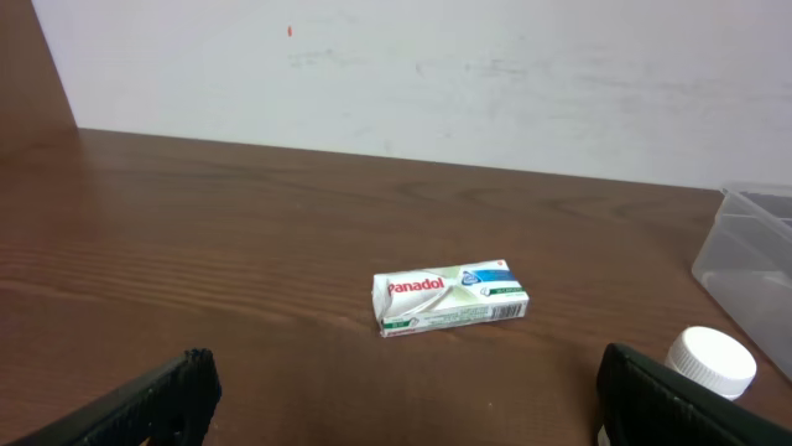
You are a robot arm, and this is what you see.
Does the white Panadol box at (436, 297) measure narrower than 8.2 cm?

Yes

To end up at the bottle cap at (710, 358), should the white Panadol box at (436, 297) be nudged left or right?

Right

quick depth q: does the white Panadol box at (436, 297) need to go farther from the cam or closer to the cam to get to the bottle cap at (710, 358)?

Closer

